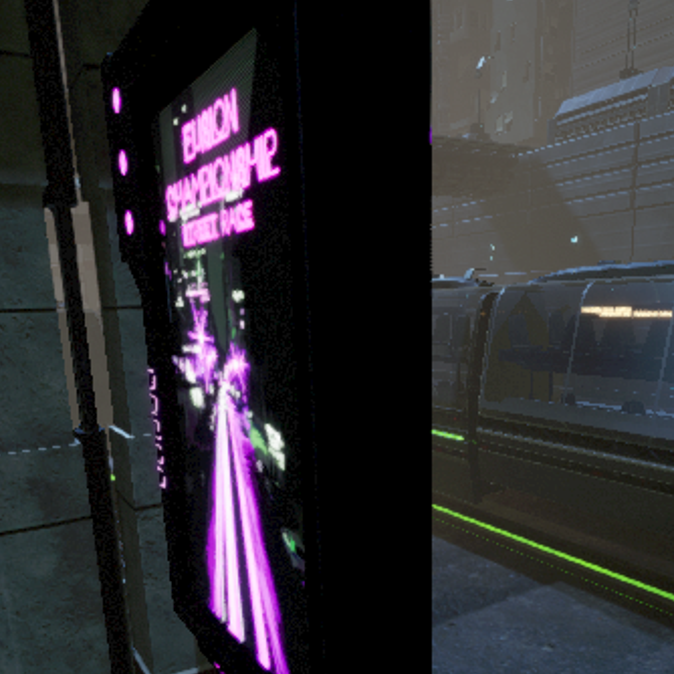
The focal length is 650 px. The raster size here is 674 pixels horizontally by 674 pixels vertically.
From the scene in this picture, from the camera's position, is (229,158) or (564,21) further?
(564,21)

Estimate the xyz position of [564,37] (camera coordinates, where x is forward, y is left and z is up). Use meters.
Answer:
(51.50, -16.37, 20.80)

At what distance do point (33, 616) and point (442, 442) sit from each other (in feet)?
37.5

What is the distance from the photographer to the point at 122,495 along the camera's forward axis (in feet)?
19.8

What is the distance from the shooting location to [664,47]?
1632 inches

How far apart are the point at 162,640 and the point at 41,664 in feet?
3.49

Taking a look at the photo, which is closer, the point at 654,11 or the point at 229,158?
the point at 229,158

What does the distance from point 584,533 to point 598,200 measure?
22427 mm

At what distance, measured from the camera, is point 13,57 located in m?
5.20

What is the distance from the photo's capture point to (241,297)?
279 cm

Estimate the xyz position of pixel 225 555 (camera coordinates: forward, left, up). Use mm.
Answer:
(3230, 588, -1159)

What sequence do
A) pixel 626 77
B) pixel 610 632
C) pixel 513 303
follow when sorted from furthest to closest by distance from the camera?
pixel 626 77
pixel 513 303
pixel 610 632

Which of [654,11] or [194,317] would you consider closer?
[194,317]

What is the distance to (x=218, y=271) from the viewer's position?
298 cm

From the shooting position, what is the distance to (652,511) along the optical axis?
422 inches

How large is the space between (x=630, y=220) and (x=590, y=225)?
85.4 inches

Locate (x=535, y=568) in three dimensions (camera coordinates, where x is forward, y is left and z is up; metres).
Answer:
(13.45, -4.36, -5.10)

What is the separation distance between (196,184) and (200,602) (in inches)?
90.0

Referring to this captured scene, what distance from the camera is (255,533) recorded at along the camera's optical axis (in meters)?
2.86

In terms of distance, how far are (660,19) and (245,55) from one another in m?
46.7

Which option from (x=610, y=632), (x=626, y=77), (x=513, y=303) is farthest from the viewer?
(x=626, y=77)

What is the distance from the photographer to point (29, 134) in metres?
5.24

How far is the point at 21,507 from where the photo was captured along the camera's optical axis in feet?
16.9
